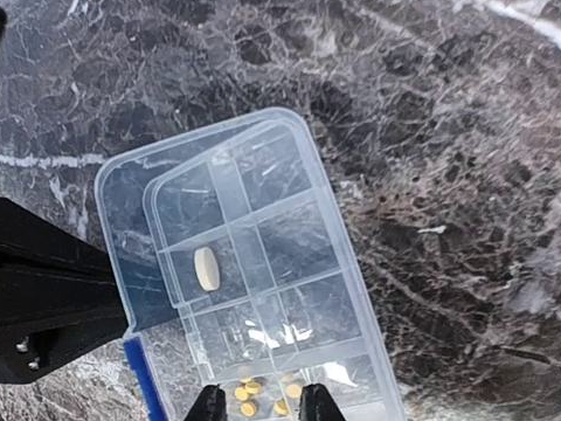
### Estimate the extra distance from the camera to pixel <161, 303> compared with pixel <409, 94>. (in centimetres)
around 2.1 cm

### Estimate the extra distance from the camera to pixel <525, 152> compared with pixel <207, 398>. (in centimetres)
around 2.3 cm

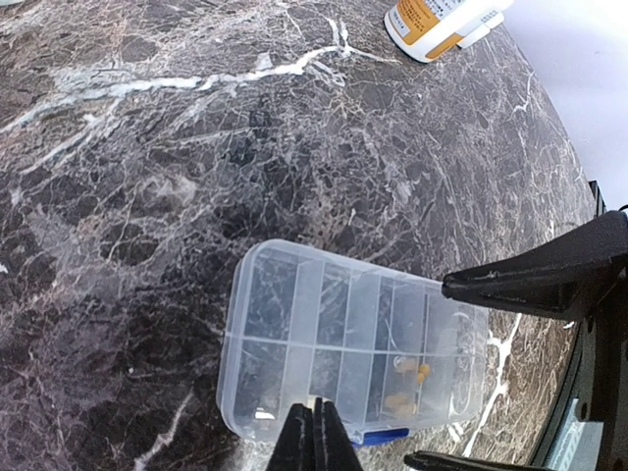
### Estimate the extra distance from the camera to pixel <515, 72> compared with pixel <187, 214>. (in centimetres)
around 21.3 cm

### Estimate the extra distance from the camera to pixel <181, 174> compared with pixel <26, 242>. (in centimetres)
around 3.2 cm

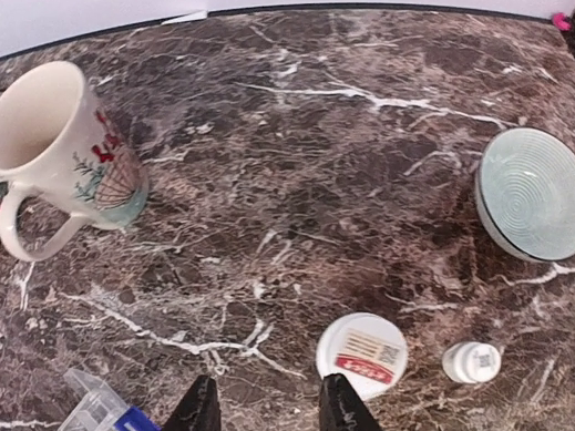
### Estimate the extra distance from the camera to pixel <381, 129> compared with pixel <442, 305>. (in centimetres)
around 6.0 cm

